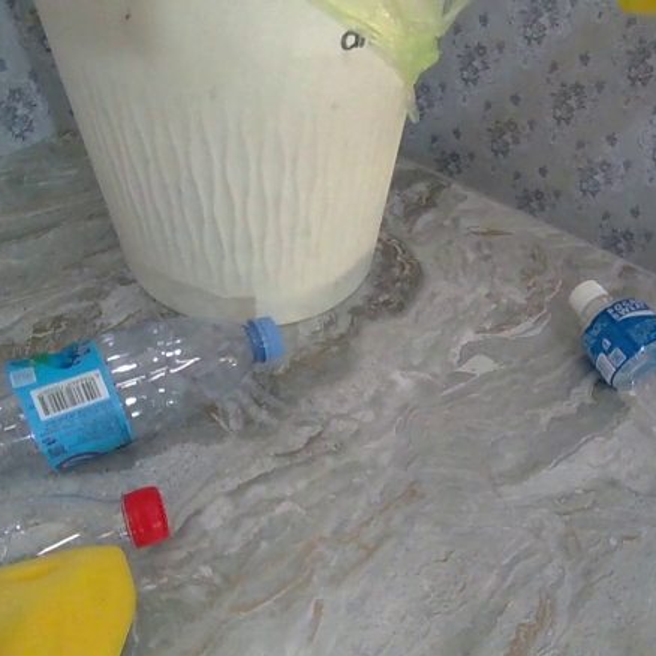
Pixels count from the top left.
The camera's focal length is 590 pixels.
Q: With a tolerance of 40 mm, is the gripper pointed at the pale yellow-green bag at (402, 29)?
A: no
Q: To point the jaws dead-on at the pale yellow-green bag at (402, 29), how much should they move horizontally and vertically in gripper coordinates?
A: The gripper should go 12 mm to the left and 99 mm up.
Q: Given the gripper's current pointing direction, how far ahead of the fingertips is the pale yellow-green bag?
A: 311 mm along the approach axis.
